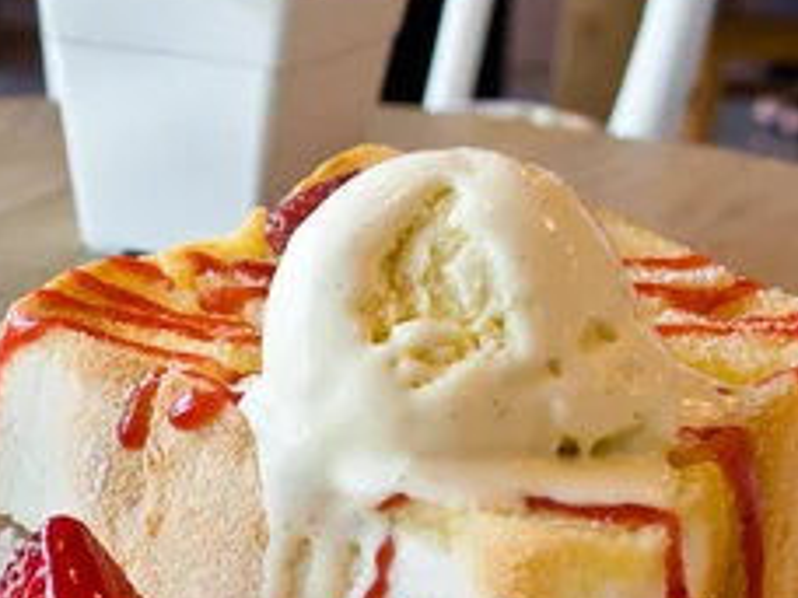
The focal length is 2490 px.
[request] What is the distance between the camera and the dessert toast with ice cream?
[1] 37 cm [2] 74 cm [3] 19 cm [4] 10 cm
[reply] 1
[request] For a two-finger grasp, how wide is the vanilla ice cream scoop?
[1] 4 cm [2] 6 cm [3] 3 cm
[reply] 2
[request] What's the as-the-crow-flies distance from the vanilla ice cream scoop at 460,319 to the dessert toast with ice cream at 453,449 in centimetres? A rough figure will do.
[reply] 2 cm.
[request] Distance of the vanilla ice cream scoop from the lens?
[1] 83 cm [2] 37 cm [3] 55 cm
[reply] 2
